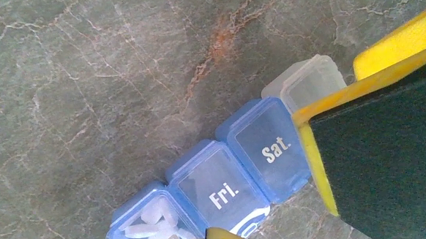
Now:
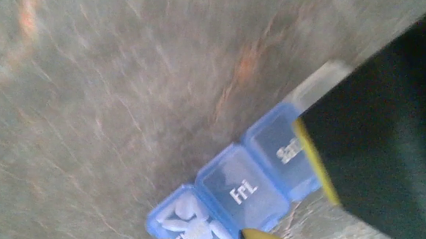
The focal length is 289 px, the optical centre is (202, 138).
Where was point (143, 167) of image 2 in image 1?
[97, 158]
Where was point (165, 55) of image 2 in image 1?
[127, 19]
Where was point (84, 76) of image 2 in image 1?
[13, 36]
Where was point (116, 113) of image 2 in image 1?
[61, 90]
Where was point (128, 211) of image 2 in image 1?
[78, 212]
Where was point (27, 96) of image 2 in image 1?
out of view
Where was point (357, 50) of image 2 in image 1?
[333, 34]
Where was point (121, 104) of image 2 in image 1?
[68, 77]
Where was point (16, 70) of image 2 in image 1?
out of view
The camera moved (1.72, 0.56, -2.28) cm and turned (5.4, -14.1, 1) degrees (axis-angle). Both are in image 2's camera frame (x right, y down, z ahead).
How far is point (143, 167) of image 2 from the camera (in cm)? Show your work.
Same point in image 1: (97, 158)
Lens distortion: small
Corrected for the turn = (97, 158) rotated by (-5.4, 14.1, -1) degrees = (172, 185)
Parallax in x = 172 - 143 = 29 px
Pixels from centre = 172 - 202 = -30 px
Depth = (focal length * move right - pixels from centre * move ahead) / parallax = (289 * 1.72 - (-30) * (-2.28)) / 29 = (497.08 - 68.4) / 29 = 428.68 / 29 = 14.8 cm
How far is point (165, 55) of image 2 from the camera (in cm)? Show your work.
Same point in image 1: (127, 19)
Lens distortion: small
Corrected for the turn = (127, 19) rotated by (-5.4, 14.1, -1) degrees = (199, 54)
Parallax in x = 199 - 165 = 34 px
Pixels from centre = 199 - 202 = -3 px
Depth = (focal length * move right - pixels from centre * move ahead) / parallax = (289 * 1.72 - (-3) * (-2.28)) / 34 = (497.08 - 6.84) / 34 = 490.24 / 34 = 14.4 cm
